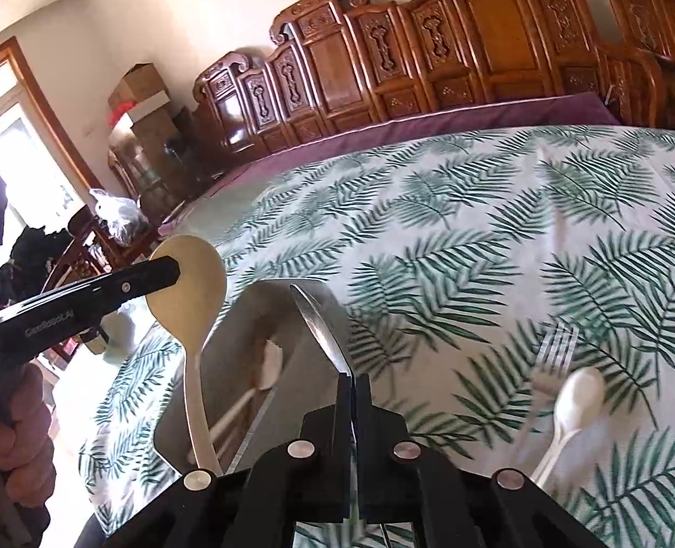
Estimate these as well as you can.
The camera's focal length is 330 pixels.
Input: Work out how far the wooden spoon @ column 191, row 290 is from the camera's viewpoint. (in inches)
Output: ~7 in
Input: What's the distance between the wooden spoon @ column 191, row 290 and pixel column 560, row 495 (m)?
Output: ~0.26 m
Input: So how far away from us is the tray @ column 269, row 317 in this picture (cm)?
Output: ~37 cm
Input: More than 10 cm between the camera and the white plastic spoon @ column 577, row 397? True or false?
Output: true
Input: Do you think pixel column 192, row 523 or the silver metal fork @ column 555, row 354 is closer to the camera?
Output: pixel column 192, row 523
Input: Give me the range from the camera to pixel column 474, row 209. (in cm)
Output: ~37 cm
